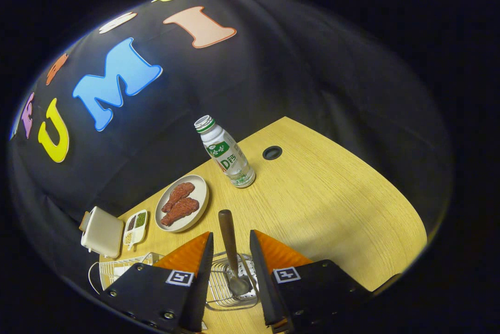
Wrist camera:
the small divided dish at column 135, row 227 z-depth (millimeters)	438
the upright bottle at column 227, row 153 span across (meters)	0.059
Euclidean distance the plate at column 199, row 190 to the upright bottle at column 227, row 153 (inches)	7.7
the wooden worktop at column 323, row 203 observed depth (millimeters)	225
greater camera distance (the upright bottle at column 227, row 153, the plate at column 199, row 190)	plate
